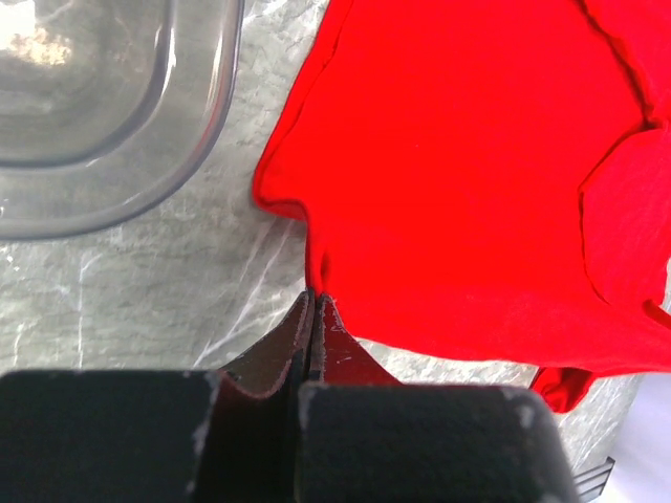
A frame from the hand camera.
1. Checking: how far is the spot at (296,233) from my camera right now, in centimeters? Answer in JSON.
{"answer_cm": 23}
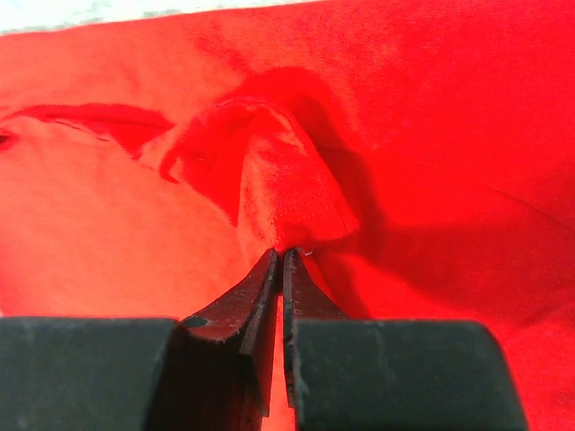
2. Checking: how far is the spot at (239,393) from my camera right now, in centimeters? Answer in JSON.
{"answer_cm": 6}
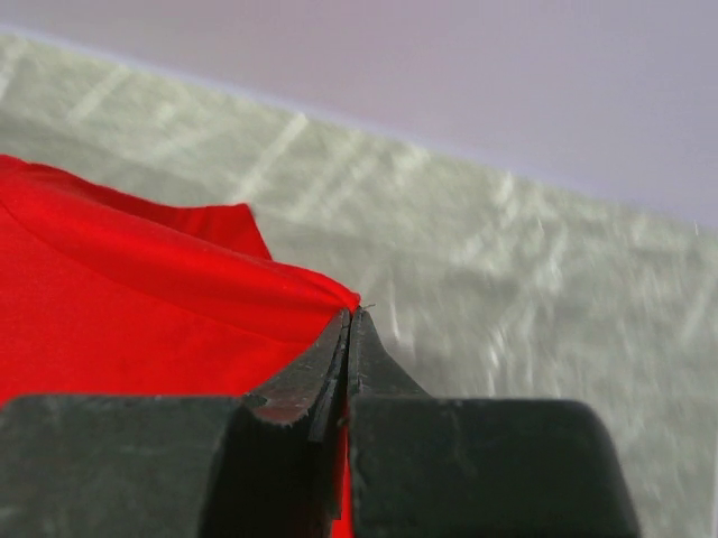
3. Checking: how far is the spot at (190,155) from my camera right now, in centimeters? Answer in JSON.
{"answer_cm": 33}
